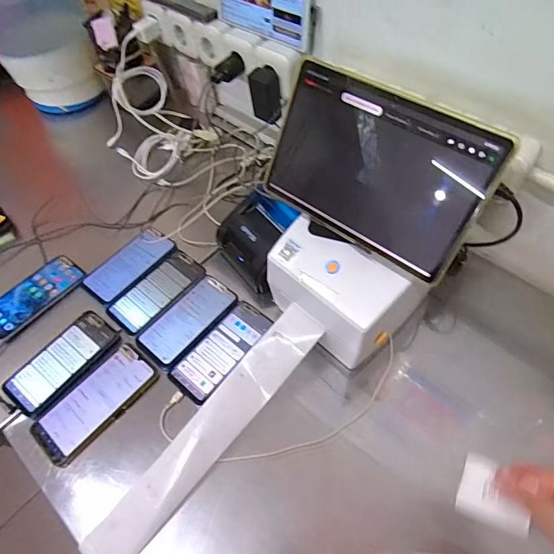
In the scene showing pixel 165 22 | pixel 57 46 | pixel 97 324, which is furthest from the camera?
pixel 57 46

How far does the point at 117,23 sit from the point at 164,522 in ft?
3.092

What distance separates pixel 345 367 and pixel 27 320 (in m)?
0.506

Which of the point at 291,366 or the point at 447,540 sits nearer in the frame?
the point at 291,366

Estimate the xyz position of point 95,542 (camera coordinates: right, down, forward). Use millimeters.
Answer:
(-214, 314, 489)

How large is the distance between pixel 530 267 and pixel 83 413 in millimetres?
693

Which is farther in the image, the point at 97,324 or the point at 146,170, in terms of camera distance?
the point at 146,170

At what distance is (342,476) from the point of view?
0.532 m

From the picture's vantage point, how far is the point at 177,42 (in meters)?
0.846

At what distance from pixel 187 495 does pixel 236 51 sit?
2.334 feet

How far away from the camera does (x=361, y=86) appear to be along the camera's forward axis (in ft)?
1.472

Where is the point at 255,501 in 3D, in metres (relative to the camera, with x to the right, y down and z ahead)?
(-0.027, 0.279, 0.515)

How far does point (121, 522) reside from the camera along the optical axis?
0.499 m

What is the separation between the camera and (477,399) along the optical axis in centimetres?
103.0

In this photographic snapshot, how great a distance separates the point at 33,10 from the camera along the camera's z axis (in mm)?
872

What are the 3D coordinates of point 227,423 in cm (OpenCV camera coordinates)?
(-6.5, 19.2, 54.2)

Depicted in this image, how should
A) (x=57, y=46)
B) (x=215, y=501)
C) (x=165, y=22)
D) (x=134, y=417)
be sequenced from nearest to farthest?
(x=215, y=501) < (x=134, y=417) < (x=165, y=22) < (x=57, y=46)

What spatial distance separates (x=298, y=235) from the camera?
54.7 cm

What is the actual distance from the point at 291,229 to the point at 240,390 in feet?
0.740

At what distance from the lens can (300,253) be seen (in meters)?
0.542

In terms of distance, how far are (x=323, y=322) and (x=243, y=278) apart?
195 mm

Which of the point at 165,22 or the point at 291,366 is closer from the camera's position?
the point at 291,366

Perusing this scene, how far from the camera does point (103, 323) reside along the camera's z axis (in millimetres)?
655
